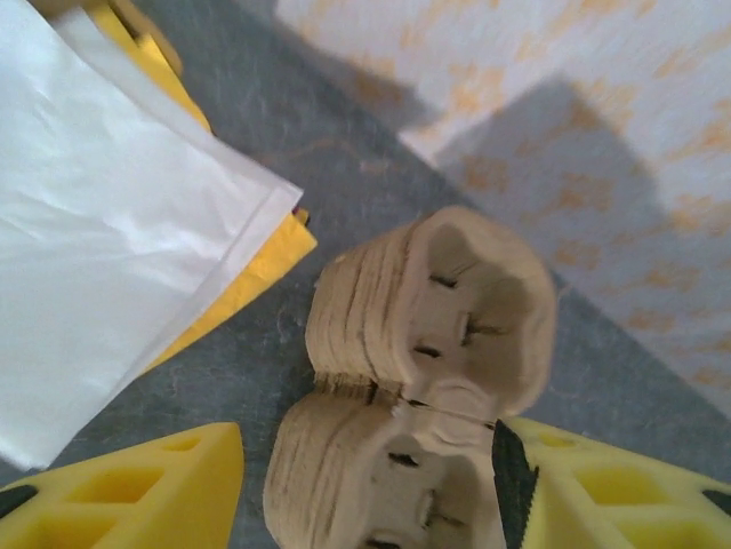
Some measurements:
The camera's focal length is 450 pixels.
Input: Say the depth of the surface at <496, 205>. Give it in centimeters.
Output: 47.9 cm
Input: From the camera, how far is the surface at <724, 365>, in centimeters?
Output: 54.6 cm
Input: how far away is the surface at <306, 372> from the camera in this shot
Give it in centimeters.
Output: 35.8 cm
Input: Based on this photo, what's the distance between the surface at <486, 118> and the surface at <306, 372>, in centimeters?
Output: 26.8 cm
